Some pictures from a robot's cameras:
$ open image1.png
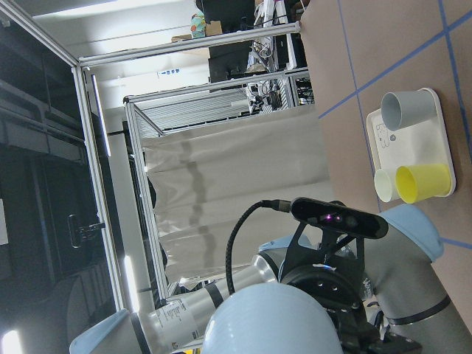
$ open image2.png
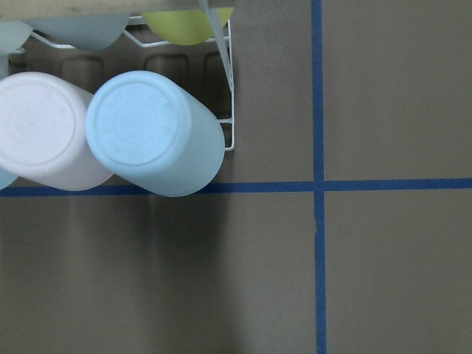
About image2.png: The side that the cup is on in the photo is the left.
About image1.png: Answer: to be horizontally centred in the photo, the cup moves left.
